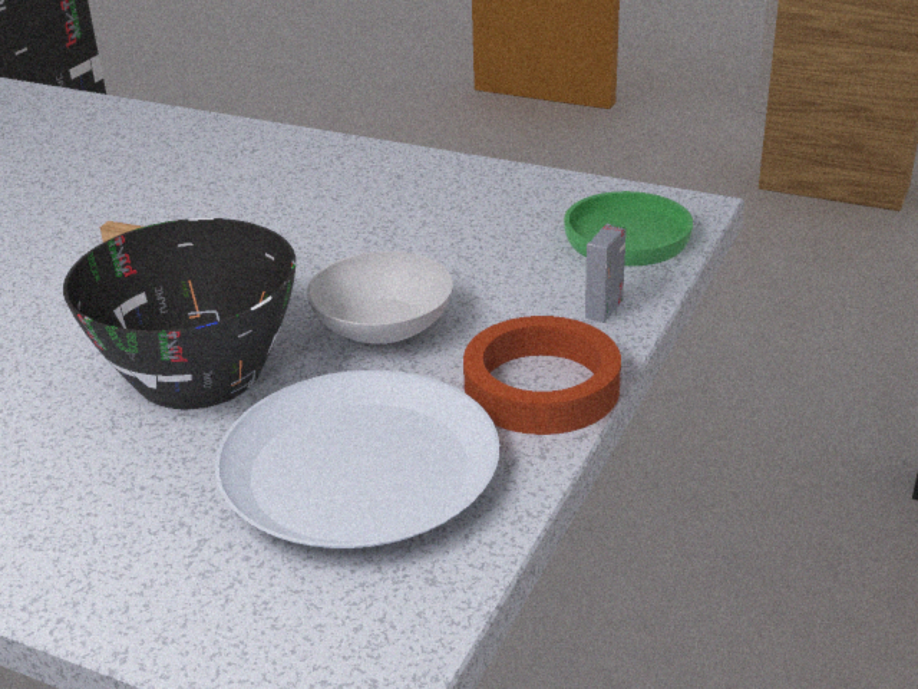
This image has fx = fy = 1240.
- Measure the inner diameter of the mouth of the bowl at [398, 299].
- 3.8 inches
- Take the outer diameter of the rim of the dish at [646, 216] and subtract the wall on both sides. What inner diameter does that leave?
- 3.6 inches
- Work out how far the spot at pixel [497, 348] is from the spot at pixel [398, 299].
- 4.2 inches
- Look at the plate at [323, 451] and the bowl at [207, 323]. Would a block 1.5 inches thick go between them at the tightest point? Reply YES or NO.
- NO
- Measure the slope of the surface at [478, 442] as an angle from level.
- 36 deg
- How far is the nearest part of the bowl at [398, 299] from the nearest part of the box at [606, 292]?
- 3.6 inches
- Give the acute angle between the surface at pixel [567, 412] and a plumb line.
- 0 deg
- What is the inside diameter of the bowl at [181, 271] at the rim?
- 5.6 inches
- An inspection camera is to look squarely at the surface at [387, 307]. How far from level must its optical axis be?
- 90 deg
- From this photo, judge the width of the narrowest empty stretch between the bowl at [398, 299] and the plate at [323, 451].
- 1.2 inches
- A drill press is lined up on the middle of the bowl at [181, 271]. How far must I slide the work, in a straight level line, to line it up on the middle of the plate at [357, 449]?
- 6.4 inches
